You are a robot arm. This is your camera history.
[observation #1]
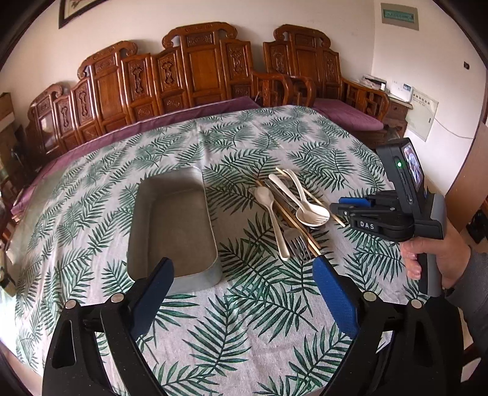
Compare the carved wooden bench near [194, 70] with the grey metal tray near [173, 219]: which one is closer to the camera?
grey metal tray
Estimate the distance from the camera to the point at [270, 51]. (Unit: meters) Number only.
1.018
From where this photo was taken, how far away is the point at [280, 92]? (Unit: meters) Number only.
0.838
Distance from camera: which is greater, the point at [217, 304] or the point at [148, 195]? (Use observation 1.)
point at [148, 195]
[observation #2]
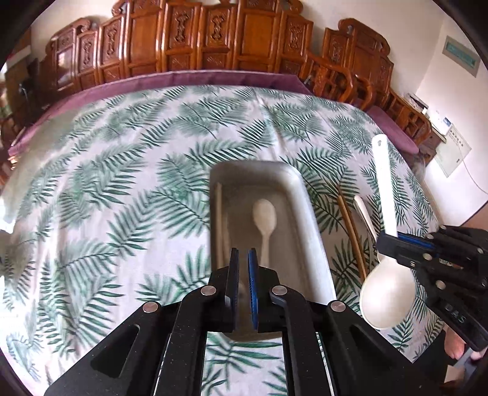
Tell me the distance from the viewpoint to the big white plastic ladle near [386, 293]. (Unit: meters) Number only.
0.111
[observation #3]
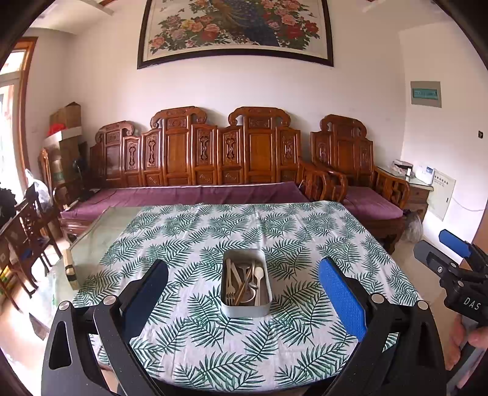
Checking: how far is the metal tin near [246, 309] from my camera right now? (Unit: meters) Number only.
0.379
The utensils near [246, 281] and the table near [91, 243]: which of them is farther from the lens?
table
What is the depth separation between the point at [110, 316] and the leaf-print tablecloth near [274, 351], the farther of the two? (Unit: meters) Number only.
0.262
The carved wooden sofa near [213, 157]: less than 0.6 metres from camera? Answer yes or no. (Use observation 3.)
No
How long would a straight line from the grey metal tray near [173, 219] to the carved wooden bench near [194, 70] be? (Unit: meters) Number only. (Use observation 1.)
1.191
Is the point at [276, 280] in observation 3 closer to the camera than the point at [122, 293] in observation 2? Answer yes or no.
No
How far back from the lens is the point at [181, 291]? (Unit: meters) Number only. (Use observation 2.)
0.193
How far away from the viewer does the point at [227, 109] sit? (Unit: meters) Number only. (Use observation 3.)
1.423
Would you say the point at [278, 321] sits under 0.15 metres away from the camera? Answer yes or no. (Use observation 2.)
Yes
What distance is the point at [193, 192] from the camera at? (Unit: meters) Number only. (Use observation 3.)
1.380
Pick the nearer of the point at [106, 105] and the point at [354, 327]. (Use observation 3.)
point at [354, 327]
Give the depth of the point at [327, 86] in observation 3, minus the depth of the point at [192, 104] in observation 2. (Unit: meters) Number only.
0.906
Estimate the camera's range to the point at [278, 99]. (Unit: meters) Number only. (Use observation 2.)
0.487
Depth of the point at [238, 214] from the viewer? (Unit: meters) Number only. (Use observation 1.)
0.320
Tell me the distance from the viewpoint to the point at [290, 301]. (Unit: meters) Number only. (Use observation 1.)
0.215
